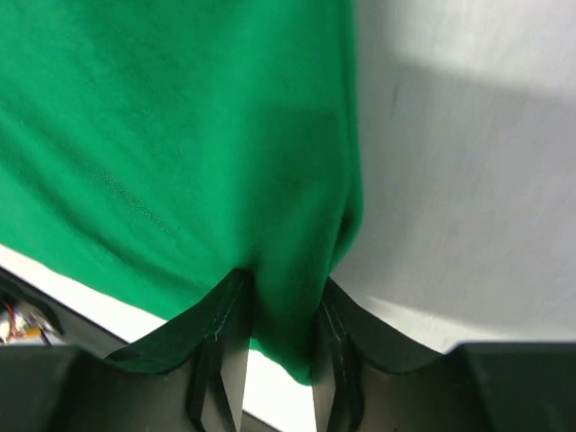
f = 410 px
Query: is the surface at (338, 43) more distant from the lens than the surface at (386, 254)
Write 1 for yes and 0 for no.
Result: 0
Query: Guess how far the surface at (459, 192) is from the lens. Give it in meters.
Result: 0.10 meters.
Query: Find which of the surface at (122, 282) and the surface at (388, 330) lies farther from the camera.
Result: The surface at (122, 282).
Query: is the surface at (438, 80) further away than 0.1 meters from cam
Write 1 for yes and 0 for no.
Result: 0
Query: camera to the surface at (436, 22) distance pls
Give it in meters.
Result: 0.08 meters.
